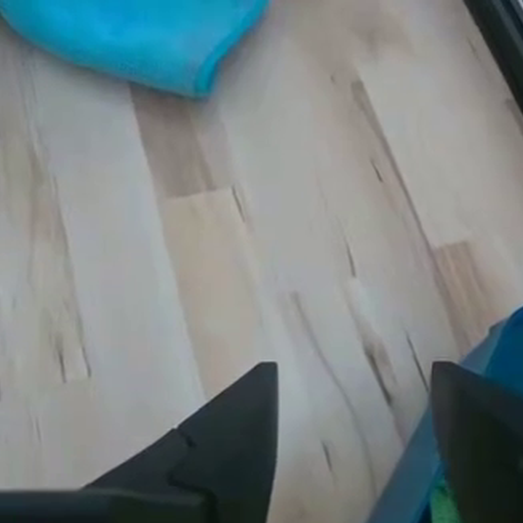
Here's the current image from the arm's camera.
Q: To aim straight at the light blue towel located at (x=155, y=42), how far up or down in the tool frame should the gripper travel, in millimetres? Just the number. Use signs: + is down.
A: -81
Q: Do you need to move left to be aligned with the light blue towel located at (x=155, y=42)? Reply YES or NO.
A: YES.
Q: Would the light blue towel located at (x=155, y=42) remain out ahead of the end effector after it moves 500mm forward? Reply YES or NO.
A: NO.
